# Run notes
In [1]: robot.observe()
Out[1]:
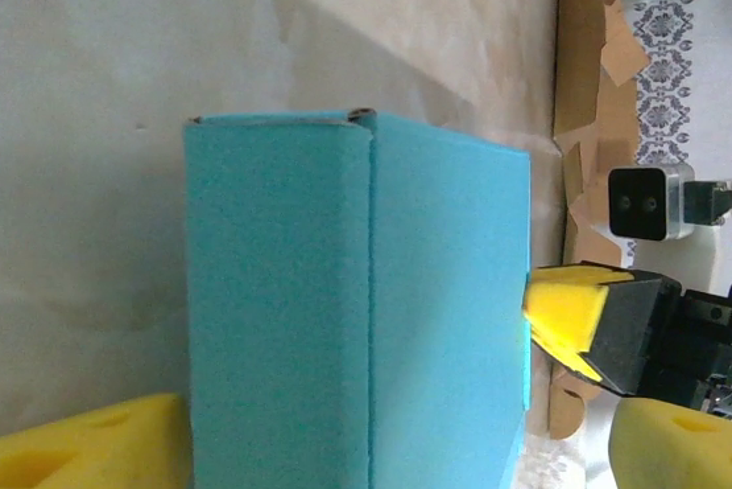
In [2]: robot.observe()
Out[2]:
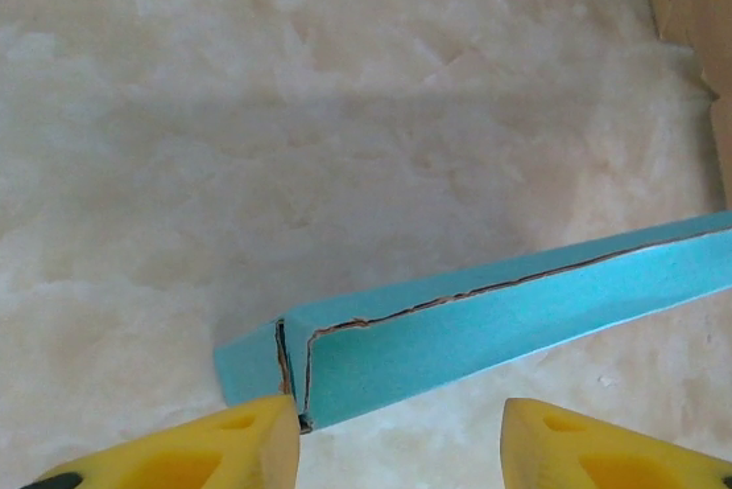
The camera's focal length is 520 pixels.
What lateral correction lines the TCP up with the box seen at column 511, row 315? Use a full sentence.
The off-center distance of the box seen at column 511, row 315 from the gripper centerline is 3cm right.
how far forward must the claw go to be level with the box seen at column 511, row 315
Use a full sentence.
The gripper's remaining advance to be level with the box seen at column 511, row 315 is 5cm.
